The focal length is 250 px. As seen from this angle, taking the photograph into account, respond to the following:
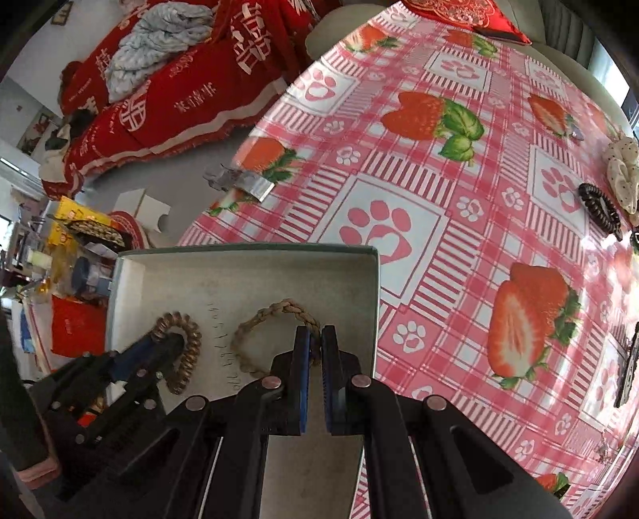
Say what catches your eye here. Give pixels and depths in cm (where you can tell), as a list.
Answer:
- dark coil tie (599,208)
- strawberry-print tablecloth (459,180): 14.3 cm
- cream fabric scrunchie (623,172)
- beige braided band (259,323)

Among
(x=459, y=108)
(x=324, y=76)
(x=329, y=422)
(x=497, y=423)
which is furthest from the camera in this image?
(x=324, y=76)

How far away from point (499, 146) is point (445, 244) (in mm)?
112

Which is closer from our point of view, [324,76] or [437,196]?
[437,196]

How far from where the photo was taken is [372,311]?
131 millimetres

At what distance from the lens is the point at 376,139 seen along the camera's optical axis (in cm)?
16.9

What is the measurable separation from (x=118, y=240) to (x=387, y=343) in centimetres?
65.0

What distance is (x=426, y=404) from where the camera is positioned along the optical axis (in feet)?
0.210

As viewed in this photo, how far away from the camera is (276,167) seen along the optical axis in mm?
191

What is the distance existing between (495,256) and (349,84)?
0.211 m

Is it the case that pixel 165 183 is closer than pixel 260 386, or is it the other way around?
pixel 260 386

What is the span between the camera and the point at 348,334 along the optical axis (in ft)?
0.432

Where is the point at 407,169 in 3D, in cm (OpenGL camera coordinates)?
(6.8, 7.4, -15.5)

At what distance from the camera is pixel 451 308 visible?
0.128 metres

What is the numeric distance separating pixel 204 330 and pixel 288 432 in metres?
0.118

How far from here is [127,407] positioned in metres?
0.086

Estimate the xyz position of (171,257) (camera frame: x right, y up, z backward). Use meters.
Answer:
(-0.103, 0.011, -0.157)

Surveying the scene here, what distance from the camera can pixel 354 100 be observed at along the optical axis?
0.613ft
